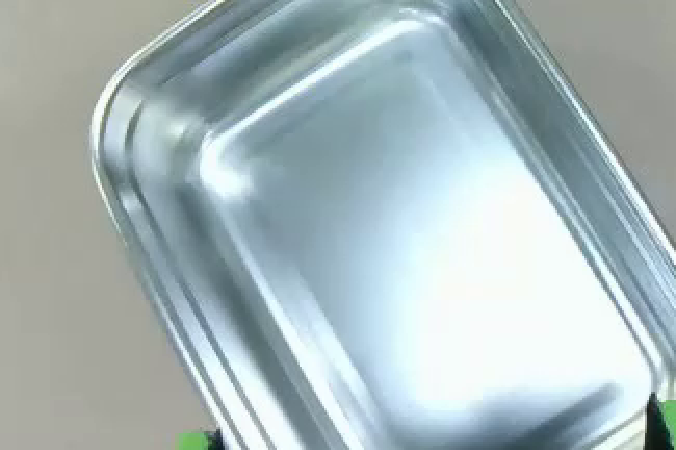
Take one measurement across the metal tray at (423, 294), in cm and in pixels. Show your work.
True size ≈ 12.9 cm
Edge pixels: (205, 395), (608, 149)
Apparent size = √((608 − 205)² + (395 − 149)²) = 472 px
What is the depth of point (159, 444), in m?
0.26
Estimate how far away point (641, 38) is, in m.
0.25
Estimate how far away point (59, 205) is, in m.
0.27
